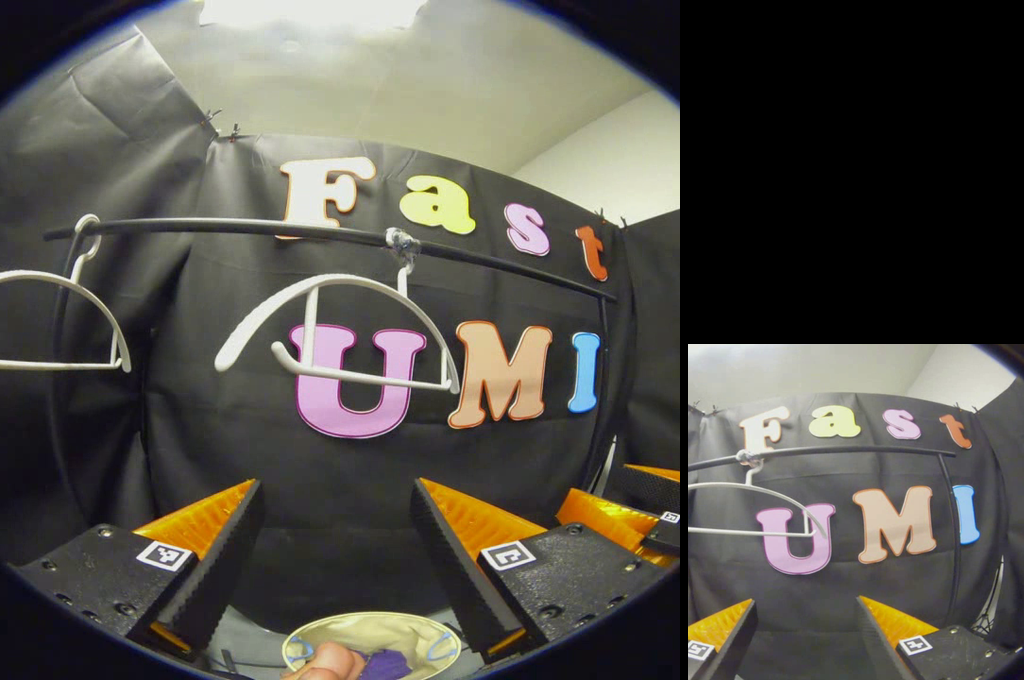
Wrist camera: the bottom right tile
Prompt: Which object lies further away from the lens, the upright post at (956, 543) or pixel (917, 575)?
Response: Pixel (917, 575) is deeper.

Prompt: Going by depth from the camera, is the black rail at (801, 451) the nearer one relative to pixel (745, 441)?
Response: Yes

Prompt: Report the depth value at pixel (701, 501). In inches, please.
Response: Around 23.2 in.

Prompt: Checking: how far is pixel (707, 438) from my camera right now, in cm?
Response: The camera is 68.6 cm from pixel (707, 438).

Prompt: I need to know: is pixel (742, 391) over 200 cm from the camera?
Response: No

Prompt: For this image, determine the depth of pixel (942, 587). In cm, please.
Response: That's 70.6 cm.

